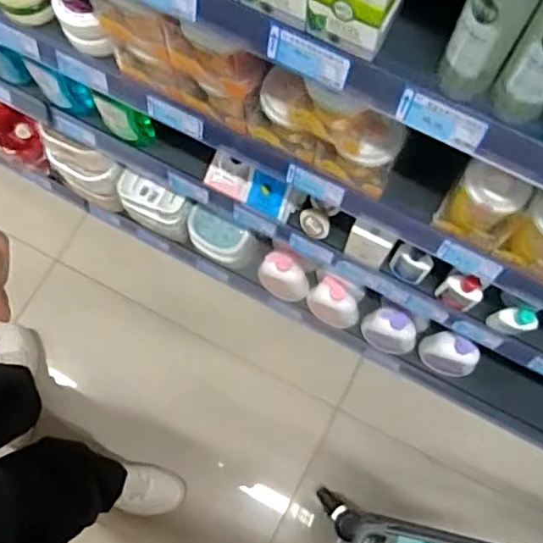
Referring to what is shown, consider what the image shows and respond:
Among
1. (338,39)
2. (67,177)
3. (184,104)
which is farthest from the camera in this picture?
(67,177)

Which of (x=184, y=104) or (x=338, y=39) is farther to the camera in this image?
(x=184, y=104)

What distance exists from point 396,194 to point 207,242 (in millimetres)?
589

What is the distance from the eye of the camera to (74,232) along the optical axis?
163.5 centimetres

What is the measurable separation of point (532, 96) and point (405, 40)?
13.9 cm

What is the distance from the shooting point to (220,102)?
76.7 cm

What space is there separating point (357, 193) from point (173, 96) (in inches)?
11.00

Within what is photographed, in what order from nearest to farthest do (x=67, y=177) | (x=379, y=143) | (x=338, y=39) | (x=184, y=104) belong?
(x=338, y=39) → (x=379, y=143) → (x=184, y=104) → (x=67, y=177)

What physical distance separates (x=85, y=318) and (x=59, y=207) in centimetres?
32.5

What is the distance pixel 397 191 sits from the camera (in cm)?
79.0

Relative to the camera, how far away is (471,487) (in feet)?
4.611

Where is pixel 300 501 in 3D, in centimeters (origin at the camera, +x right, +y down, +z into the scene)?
(7.1, 56.1, 141.3)

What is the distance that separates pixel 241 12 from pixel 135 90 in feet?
1.062

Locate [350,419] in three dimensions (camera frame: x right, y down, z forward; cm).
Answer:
(19.5, 36.5, 143.1)

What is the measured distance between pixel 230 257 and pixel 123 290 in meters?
0.423

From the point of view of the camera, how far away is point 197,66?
72.2 cm

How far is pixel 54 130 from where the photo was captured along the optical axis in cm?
118.8

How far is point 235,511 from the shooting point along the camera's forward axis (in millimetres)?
1406

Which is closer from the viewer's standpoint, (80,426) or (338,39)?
(338,39)

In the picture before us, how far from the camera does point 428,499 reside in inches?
55.86

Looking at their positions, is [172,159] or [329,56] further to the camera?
[172,159]

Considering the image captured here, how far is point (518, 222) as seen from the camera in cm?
67.4

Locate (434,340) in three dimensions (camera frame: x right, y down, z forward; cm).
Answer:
(33.3, 14.3, 119.0)
